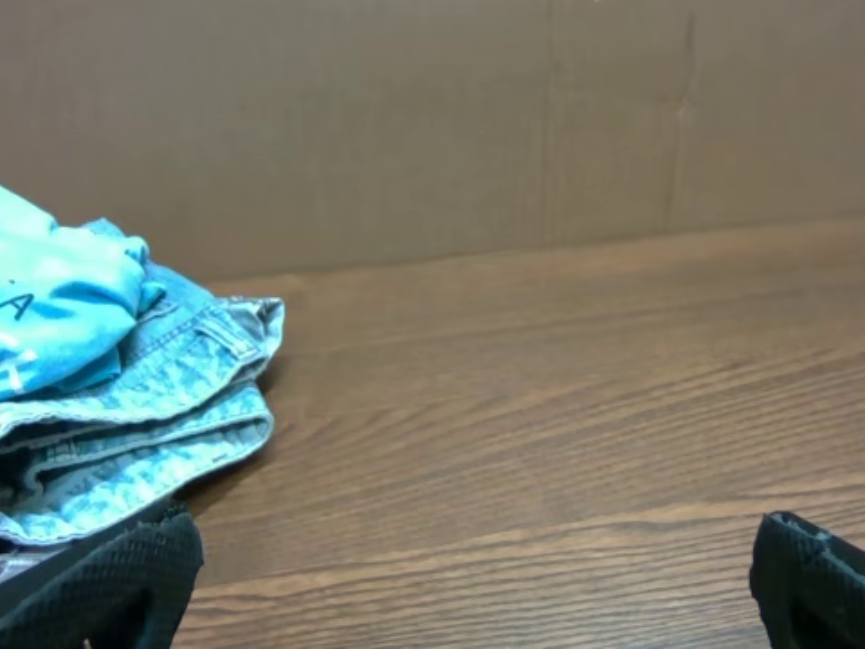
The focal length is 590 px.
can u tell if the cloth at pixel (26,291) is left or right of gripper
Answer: left
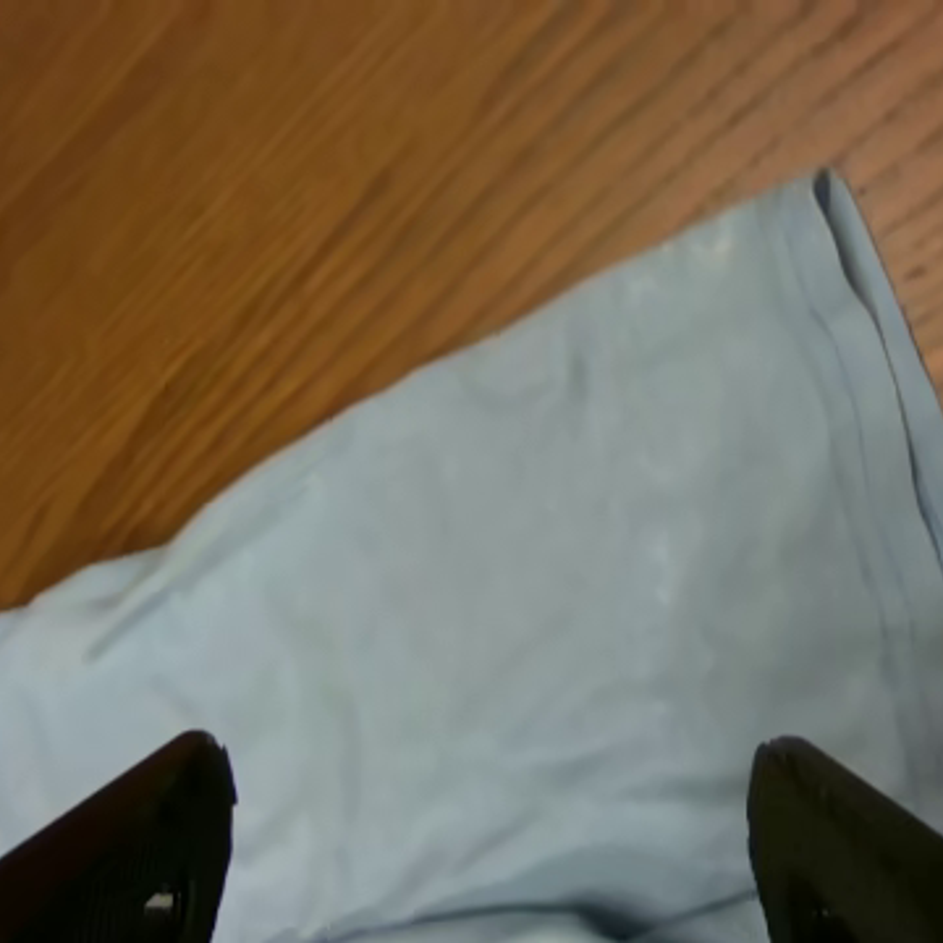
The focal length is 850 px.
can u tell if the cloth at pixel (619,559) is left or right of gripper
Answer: right
